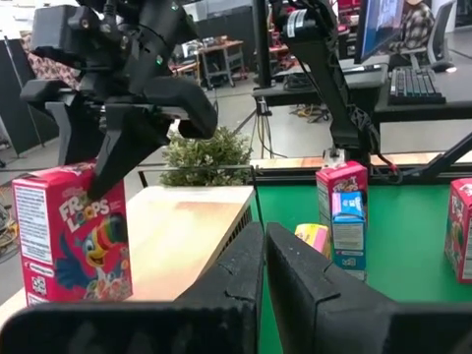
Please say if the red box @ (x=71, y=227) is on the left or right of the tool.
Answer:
Left.
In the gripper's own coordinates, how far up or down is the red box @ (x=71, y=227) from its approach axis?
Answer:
59 millimeters down.
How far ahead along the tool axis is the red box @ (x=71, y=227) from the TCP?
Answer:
114 millimeters.
